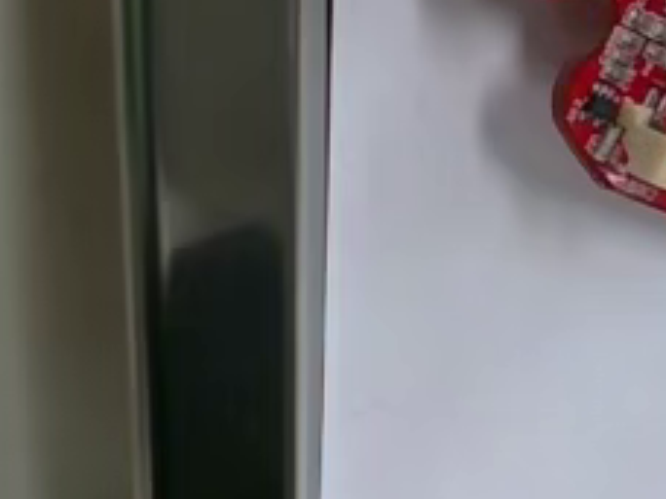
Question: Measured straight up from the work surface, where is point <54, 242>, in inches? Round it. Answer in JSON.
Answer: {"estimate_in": 0}

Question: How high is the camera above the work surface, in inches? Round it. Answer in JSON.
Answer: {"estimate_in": 4}

